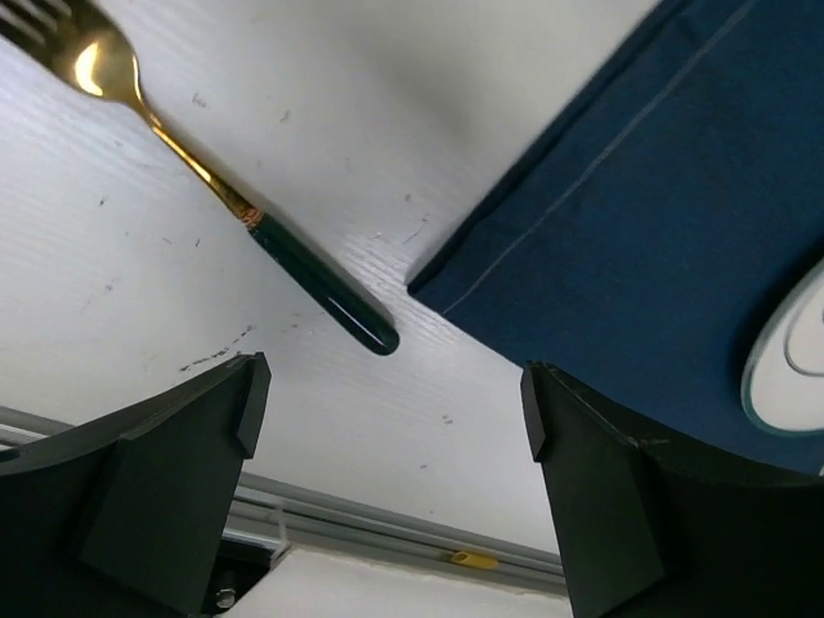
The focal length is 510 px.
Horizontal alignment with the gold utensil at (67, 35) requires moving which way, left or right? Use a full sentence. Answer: Aligning the TCP with the gold utensil at (67, 35) requires a shift to the left.
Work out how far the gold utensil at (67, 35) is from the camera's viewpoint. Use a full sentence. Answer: The camera is separated from the gold utensil at (67, 35) by 139 millimeters.
